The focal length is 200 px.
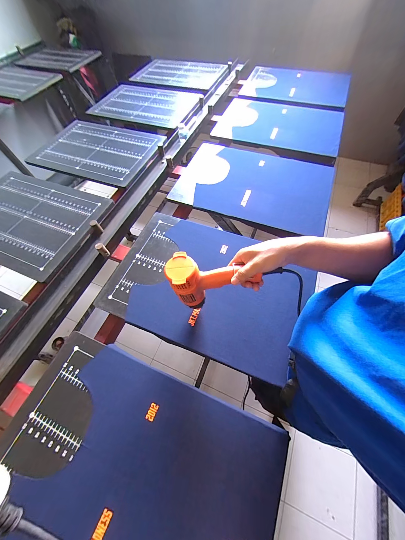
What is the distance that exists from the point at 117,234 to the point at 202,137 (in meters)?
0.722

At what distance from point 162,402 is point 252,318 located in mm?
313

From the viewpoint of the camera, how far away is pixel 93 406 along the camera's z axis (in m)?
0.471

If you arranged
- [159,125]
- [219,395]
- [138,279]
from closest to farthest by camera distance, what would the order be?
[138,279]
[159,125]
[219,395]

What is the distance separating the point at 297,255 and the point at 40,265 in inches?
31.52

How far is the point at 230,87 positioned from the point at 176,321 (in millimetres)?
1465

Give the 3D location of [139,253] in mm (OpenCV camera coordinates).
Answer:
(-218, -59, 681)

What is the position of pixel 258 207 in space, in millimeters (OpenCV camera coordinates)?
(219, -243, 767)

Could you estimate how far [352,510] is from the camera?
988 millimetres

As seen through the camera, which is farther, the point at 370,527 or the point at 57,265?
the point at 370,527

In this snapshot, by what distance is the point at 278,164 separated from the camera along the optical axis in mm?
896

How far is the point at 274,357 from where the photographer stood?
504 mm

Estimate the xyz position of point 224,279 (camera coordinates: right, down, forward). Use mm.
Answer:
(45, 19, 393)

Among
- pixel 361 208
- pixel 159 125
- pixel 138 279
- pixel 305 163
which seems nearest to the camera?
pixel 138 279

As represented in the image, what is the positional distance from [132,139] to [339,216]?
1.888m

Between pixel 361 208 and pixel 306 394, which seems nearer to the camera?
pixel 306 394

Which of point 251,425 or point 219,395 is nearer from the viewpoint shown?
point 251,425

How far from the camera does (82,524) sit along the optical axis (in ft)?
1.247

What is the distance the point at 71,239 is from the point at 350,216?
2251 millimetres

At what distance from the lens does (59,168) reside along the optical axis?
0.945 metres

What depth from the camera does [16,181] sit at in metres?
0.933

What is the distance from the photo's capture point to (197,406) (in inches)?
18.26

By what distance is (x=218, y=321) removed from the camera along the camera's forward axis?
0.567m
